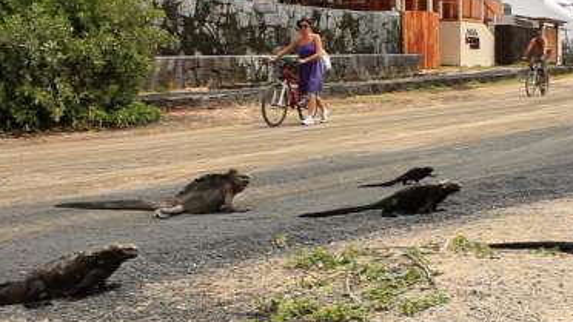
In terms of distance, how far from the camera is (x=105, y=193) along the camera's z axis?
845cm

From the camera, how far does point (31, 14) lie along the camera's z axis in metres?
15.1

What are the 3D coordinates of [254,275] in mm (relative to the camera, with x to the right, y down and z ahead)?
(-182, 660, 5055)

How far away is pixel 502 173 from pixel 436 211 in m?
2.31

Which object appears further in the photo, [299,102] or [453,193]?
[299,102]

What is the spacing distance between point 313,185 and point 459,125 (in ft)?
22.0

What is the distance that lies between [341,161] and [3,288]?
243 inches

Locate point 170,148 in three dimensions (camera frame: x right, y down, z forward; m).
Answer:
(-1.63, -0.17, 12.41)

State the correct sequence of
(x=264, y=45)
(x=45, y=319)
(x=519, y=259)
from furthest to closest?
(x=264, y=45) > (x=519, y=259) > (x=45, y=319)

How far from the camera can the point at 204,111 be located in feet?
62.2

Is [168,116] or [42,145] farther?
[168,116]

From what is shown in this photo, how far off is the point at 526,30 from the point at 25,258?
136ft

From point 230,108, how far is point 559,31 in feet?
131

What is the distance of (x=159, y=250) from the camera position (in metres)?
5.83

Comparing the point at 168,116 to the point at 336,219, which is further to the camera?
the point at 168,116

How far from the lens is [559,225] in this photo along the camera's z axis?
6.24 metres

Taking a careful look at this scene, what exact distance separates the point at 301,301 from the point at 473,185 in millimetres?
4267

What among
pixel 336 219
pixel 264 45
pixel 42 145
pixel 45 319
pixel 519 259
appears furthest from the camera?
pixel 264 45

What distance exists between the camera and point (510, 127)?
46.4 feet

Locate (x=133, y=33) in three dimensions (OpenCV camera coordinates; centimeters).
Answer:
(-281, -235, 1632)

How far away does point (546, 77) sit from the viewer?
23.0 meters

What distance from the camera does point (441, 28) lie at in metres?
37.6

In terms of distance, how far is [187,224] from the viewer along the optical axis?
22.3 ft
